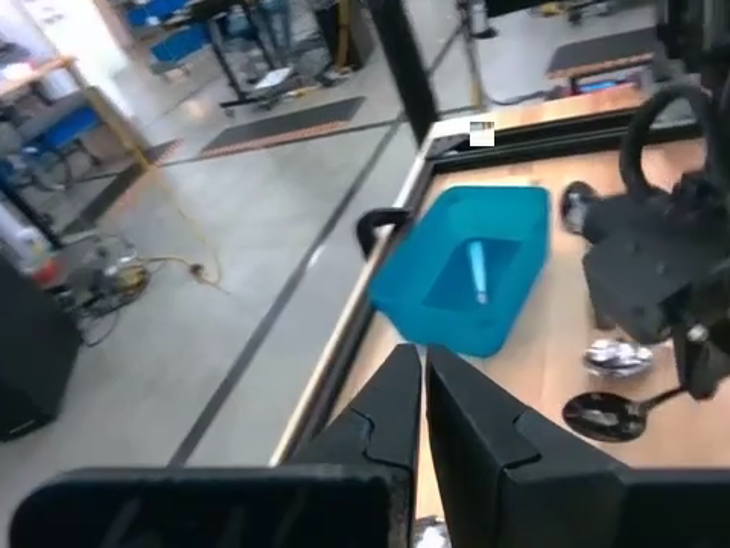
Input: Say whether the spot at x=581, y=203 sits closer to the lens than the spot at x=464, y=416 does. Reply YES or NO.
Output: NO
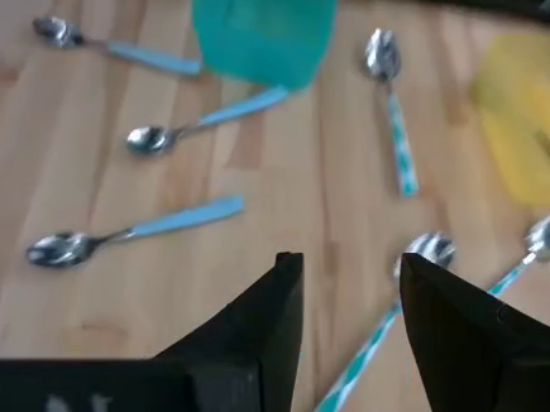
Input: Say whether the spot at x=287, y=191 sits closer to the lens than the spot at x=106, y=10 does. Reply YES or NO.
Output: YES
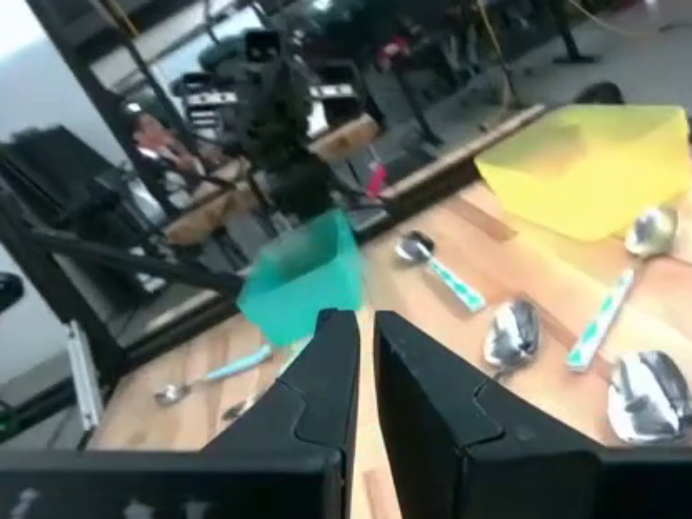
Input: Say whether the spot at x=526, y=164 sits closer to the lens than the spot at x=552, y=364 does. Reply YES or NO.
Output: NO
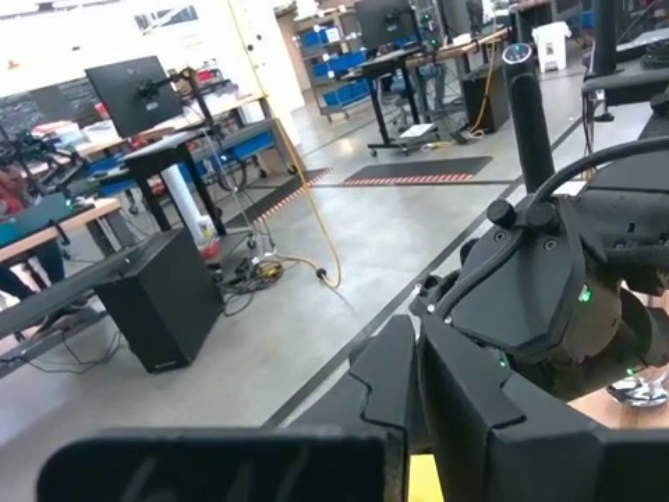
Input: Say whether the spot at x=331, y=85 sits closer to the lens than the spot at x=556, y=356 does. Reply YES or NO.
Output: NO
